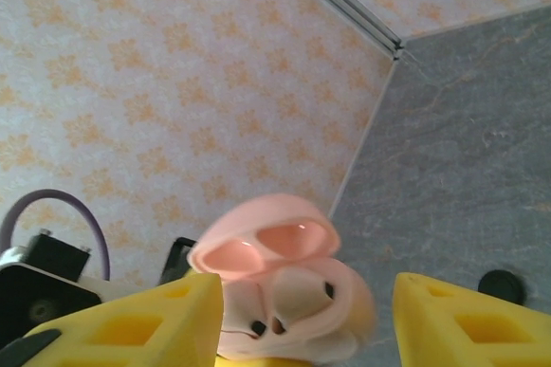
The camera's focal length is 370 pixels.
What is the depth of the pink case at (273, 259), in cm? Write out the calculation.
True size ≈ 4.6 cm
Opposite edges: (254, 200), (307, 361)
Size in the image = √((307 − 254)² + (361 − 200)²) = 169 px
Depth = focal length × true size / size in the image = 370 × 4.6 / 169 = 10.1 cm
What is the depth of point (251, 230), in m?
0.102
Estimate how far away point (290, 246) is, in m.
0.105
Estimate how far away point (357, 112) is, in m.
0.867
